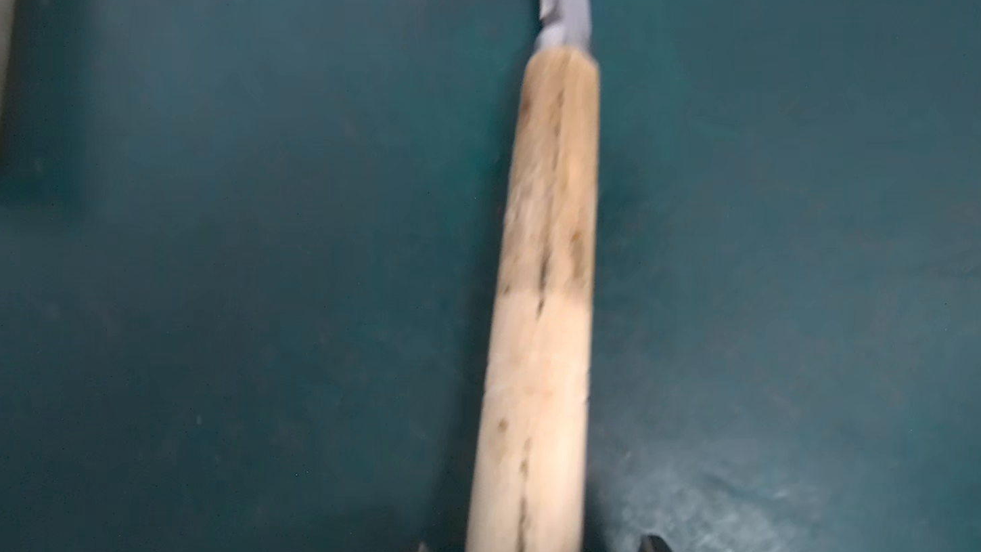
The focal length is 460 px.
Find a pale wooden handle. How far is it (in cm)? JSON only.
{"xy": [528, 479], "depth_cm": 8.7}
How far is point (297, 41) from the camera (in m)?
0.130
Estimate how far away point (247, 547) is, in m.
0.099
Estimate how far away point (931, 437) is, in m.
0.120
